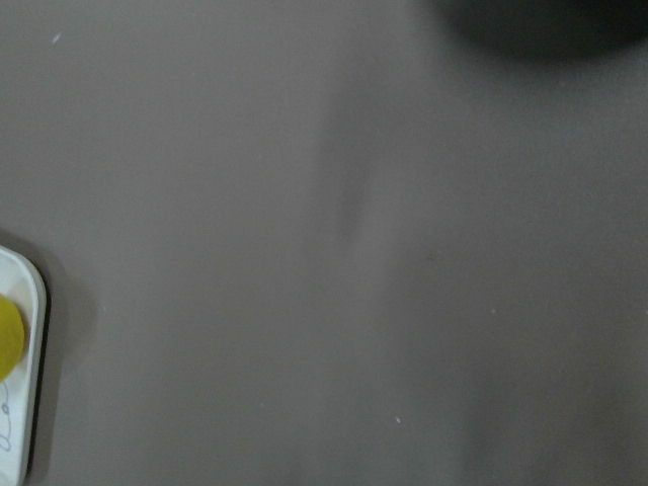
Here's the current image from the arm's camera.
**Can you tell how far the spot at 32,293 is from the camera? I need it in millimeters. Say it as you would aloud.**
three hundred fifty-eight millimetres

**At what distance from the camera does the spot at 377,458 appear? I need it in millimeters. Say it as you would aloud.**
two hundred seventy-three millimetres

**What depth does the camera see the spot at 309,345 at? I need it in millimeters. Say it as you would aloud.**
two hundred eighty-three millimetres

